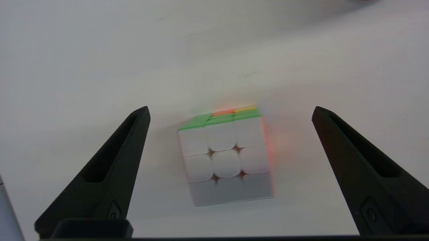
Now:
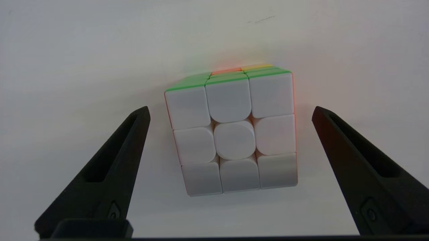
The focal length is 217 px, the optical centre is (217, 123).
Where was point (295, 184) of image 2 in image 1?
[272, 196]
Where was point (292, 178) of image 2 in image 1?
[268, 192]
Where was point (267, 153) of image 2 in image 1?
[250, 172]
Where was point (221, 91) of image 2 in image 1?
[215, 130]
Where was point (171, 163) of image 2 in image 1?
[182, 184]
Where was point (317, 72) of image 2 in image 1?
[293, 111]
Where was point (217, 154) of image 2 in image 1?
[214, 173]
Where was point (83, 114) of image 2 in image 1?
hidden
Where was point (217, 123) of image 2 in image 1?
[213, 151]
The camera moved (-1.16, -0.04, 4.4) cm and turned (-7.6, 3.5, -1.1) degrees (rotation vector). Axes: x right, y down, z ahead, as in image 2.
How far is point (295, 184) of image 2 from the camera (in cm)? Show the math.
Match in image 1: (272, 196)
Lens distortion: small
With the camera's turn undone = (272, 196) rotated by (7.6, -3.5, 1.1) degrees = (255, 165)
Shift in x = 255 - 295 = -40 px
Pixels from centre = 255 - 217 = 38 px
Depth = (focal length · move right - pixels from centre · move ahead) / shift = (217 · (-1.16) - 38 · 4.4) / (-40) = (-251.72 - 167.2) / (-40) = -418.92 / (-40) = 10.5 cm
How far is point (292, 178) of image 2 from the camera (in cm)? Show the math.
Match in image 1: (268, 192)
Lens distortion: small
With the camera's turn undone = (268, 192) rotated by (7.6, -3.5, 1.1) degrees = (252, 162)
Shift in x = 252 - 292 = -40 px
Pixels from centre = 252 - 217 = 35 px
Depth = (focal length · move right - pixels from centre · move ahead) / shift = (217 · (-1.16) - 35 · 4.4) / (-40) = (-251.72 - 154) / (-40) = -405.72 / (-40) = 10.1 cm
